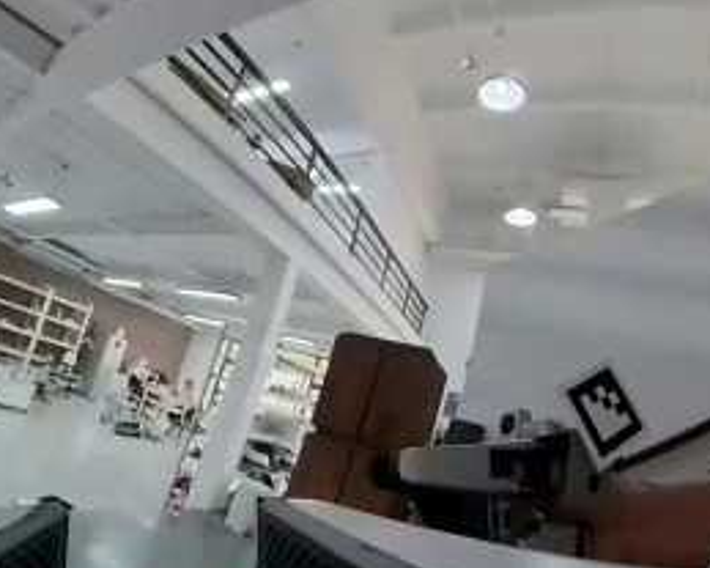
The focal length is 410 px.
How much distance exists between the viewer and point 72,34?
163.9 centimetres

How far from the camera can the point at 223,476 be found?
3248mm

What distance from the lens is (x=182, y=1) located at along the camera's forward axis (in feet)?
4.486

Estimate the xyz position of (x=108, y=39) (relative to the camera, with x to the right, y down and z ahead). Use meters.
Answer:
(-1.037, -1.201, 1.554)

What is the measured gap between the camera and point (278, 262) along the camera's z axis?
3811 millimetres

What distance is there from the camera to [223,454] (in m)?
3.259

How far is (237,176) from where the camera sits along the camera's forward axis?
9.858 feet

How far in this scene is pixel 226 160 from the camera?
2.855 meters

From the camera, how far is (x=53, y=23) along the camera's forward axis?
1544mm

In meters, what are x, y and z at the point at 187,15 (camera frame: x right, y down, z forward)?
(-0.550, -1.068, 1.380)

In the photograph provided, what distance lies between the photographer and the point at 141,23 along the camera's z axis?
146.4cm
